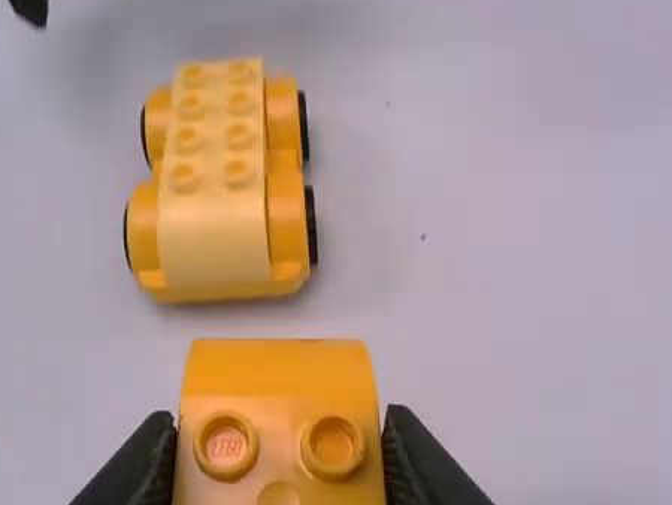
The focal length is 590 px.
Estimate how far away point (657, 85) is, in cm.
23.5
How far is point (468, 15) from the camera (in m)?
0.276
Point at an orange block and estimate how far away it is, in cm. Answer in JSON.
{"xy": [277, 369], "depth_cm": 9.4}
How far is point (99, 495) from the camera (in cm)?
6.6
